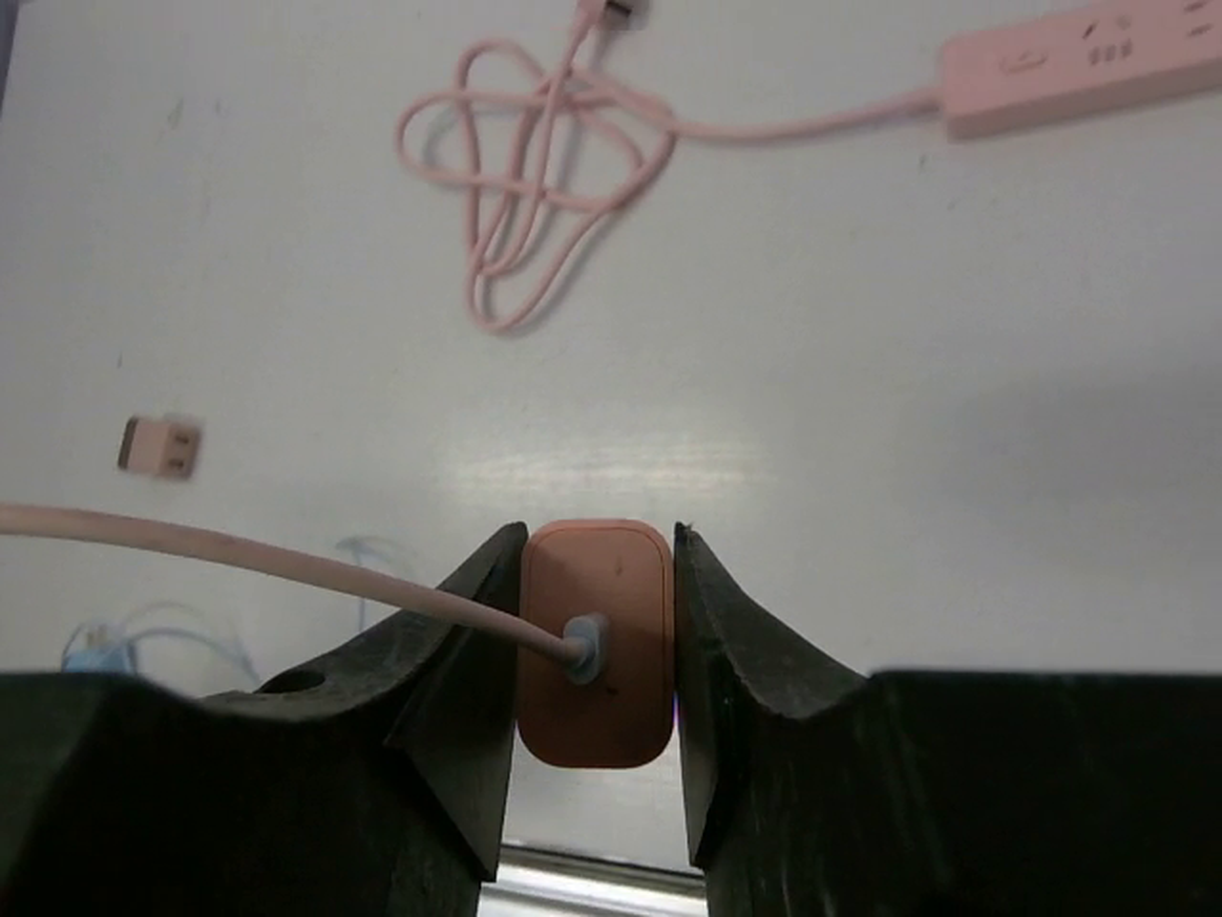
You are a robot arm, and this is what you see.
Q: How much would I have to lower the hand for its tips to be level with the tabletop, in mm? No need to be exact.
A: The tips are 262 mm up.
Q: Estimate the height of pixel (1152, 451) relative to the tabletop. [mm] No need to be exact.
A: It's 0 mm up.
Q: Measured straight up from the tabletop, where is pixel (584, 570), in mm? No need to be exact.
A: It's 281 mm up.
